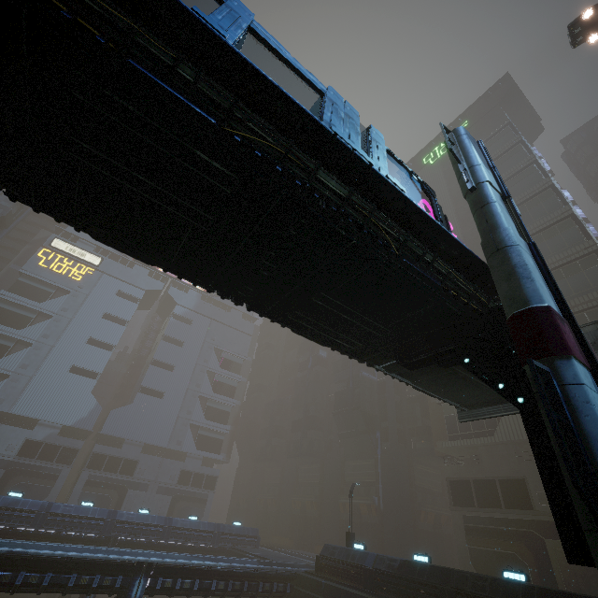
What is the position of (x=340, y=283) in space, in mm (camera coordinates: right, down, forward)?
(1057, -392, 7602)

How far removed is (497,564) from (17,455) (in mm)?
64980

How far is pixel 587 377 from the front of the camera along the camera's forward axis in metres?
5.27

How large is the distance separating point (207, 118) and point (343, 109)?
422cm

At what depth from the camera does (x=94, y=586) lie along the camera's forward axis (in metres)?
18.6

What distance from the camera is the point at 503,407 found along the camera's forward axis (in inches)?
494

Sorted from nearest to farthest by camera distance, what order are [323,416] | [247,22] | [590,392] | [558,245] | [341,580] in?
[590,392] < [247,22] < [341,580] < [558,245] < [323,416]

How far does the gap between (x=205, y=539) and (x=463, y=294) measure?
42058 mm

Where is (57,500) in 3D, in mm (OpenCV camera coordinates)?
(-64575, 53833, 79938)

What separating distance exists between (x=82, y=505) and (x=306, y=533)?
31.2 meters

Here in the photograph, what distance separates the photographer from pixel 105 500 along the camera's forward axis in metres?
50.3

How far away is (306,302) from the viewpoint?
8.41 metres

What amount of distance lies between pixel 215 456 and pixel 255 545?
2832 cm

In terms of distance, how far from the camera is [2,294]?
178 ft

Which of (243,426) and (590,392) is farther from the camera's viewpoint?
(243,426)

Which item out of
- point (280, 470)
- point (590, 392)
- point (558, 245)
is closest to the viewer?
point (590, 392)

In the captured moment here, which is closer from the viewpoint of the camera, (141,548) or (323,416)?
(141,548)

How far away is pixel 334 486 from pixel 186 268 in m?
48.6

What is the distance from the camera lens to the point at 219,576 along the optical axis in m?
22.4

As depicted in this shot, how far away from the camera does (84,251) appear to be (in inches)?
2562

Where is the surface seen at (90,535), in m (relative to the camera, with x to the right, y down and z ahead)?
(-20.80, 23.59, 29.78)

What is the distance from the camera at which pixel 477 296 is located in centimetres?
792

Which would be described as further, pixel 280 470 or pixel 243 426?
pixel 243 426
